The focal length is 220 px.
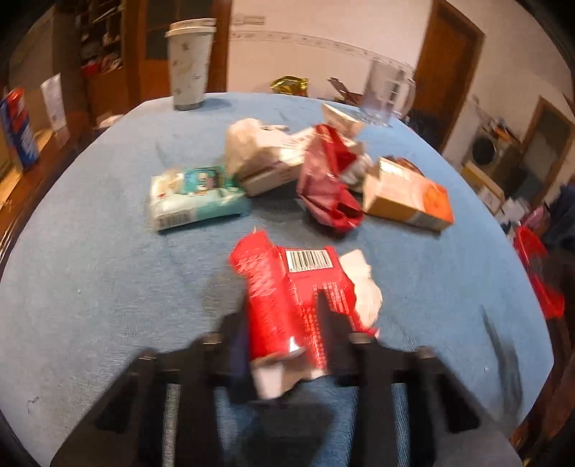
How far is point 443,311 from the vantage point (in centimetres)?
13.9

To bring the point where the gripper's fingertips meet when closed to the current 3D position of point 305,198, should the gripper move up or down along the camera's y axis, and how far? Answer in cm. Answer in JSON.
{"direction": "up", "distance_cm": 6.5}

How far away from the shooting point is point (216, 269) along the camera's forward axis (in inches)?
5.56

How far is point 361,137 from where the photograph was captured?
34.0 centimetres

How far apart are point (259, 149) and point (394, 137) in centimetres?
38.0

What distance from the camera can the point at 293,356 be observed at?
0.082m

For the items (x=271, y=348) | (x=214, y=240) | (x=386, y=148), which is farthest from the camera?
(x=386, y=148)

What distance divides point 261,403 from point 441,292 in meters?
0.162

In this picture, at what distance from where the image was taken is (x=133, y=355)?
92 mm

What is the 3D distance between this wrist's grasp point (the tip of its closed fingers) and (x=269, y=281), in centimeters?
3.3

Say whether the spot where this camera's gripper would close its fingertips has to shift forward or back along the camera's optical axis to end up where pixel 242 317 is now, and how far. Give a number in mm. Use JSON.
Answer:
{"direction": "back", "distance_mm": 39}

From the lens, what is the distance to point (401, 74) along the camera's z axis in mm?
338

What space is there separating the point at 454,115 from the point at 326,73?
188.1 cm

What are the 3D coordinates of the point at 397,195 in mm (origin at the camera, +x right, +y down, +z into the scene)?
(103, -40, 183)

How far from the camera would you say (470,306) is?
143mm

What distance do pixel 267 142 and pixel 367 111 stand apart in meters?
0.405

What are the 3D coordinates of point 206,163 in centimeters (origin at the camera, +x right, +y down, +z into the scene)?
(-8.7, -8.2, 22.1)

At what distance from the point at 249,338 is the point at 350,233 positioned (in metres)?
0.125

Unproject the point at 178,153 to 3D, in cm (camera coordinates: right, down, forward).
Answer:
(-13.1, -10.5, 23.3)

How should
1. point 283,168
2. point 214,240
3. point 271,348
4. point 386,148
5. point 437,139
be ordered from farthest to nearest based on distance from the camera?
point 437,139, point 386,148, point 283,168, point 214,240, point 271,348

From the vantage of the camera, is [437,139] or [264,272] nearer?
[264,272]

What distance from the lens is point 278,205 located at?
19.0 centimetres

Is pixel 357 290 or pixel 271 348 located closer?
pixel 271 348

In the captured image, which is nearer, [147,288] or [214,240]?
[147,288]

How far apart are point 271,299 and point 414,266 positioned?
0.445 ft

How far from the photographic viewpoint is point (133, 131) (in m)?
0.272

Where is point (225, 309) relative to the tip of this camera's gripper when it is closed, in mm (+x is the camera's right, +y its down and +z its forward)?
(-36, 7, -6)
